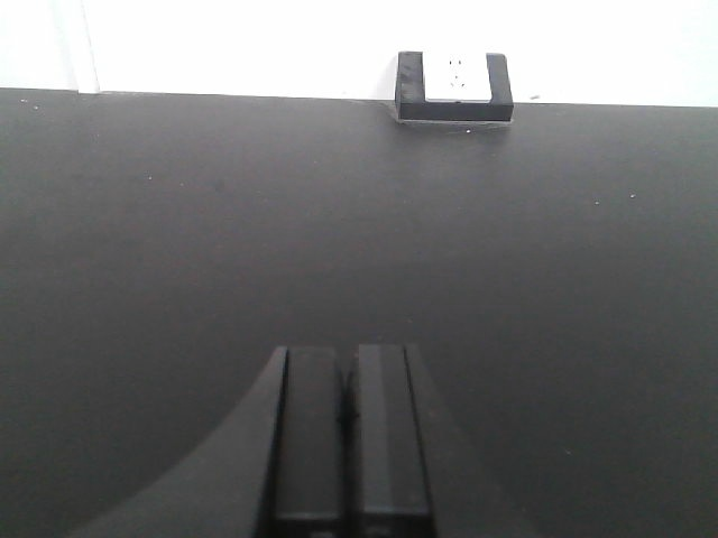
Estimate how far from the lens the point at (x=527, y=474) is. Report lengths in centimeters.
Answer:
Somewhere near 27.1 centimeters.
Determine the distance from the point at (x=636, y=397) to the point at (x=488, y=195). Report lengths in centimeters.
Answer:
Roughly 26.3 centimeters.
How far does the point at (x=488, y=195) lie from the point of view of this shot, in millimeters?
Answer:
Looks like 542 millimeters.
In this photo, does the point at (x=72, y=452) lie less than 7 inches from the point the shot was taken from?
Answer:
No.
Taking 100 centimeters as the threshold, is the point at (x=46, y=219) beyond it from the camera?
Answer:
No.
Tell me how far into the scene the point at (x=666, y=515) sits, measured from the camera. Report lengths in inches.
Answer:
Somewhere near 10.0 inches.
